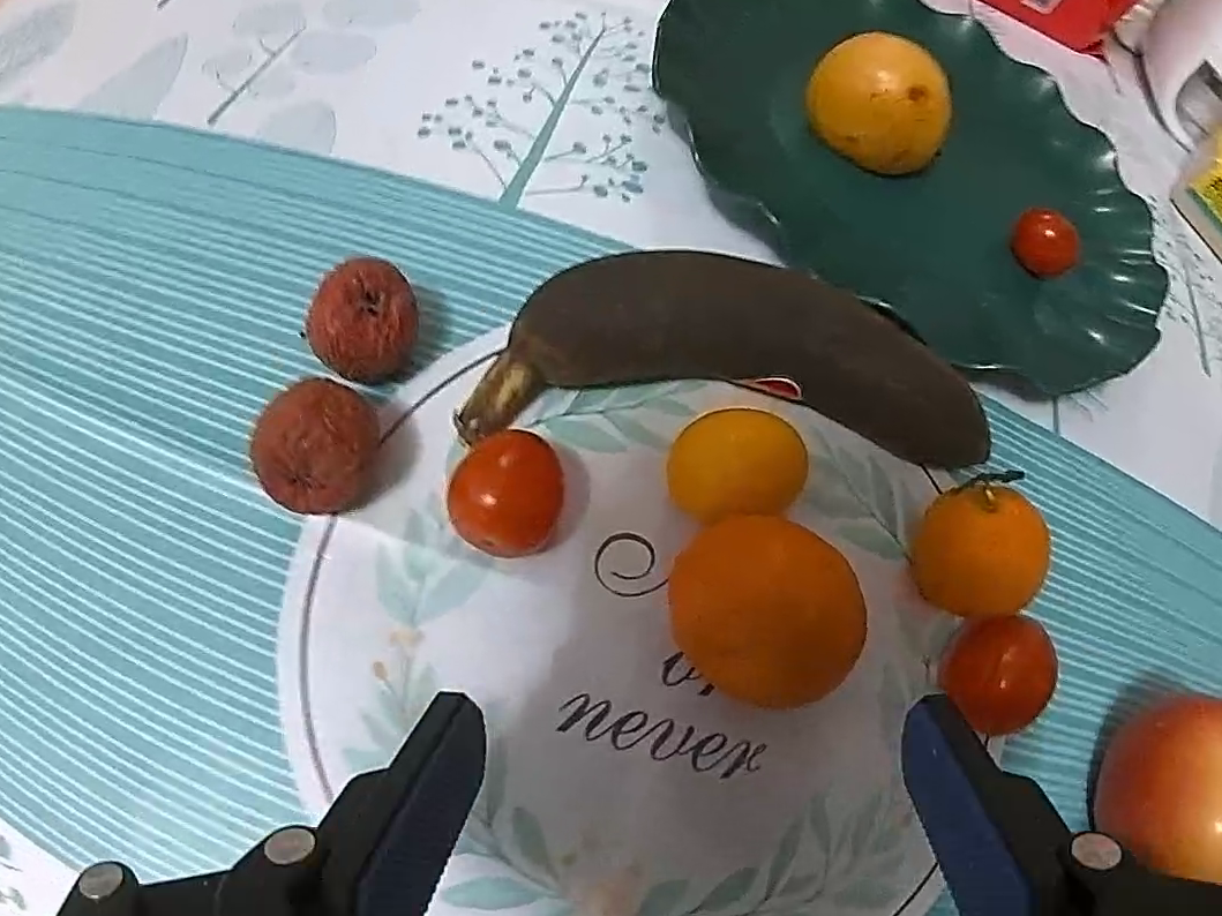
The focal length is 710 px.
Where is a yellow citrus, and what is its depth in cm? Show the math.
Pixel: (736, 462)
Opposite edges: (666, 473), (808, 454)
Apparent span = √((808 - 666)² + (473 - 454)²) = 143 px
Actual span ≈ 3.6 cm
Depth = focal length · actual span / apparent span = 710 · 3.6 / 143 = 17.9 cm
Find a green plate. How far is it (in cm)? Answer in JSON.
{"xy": [919, 249], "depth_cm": 23.5}
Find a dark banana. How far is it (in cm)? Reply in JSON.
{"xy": [747, 342], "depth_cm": 18.1}
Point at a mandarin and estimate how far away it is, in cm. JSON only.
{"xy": [981, 550], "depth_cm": 17.4}
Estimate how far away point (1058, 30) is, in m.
0.353
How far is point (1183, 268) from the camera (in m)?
0.307
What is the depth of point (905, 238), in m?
0.235
